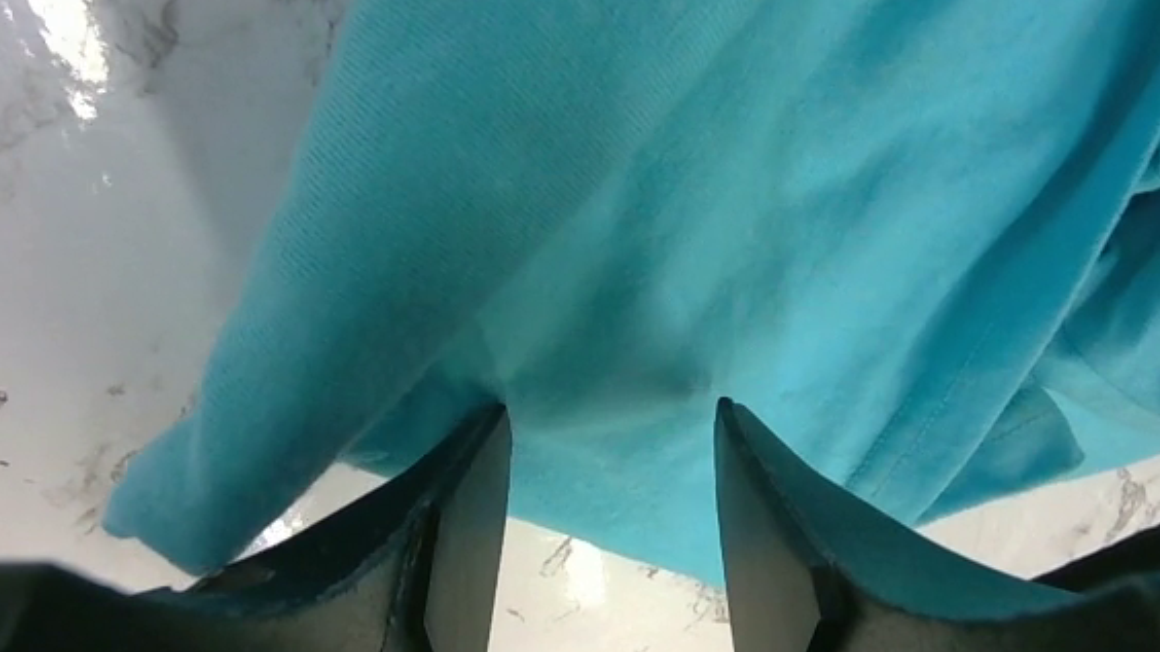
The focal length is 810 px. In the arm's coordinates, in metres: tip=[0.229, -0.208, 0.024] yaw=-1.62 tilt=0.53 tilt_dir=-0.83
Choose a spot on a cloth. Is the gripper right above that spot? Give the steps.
Cloth: at (858, 132)
Going straight down, the gripper lands at: (596, 410)
Error right in the picture ≈ 0.050 m
Error up in the picture ≈ 0.050 m
Picture right, in the arm's axes = (cos(yaw), sin(yaw)) = (cos(-1.62), sin(-1.62)) = (-0.049, -0.999)
Picture up, in the arm's axes = (-sin(yaw), cos(yaw)) = (0.999, -0.049)
Move = error right × picture right + error up × picture up = 0.050 × (-0.049, -0.999) + 0.050 × (0.999, -0.049) = (0.048, -0.052) m
New position = tip + move = (0.229, -0.208) + (0.048, -0.052) = (0.277, -0.260) m
Length of the move = √(0.048² + (-0.052)²) = 0.071 m
Lined up (within 0.02 m)? 0.071 ≥ 0.02, so no
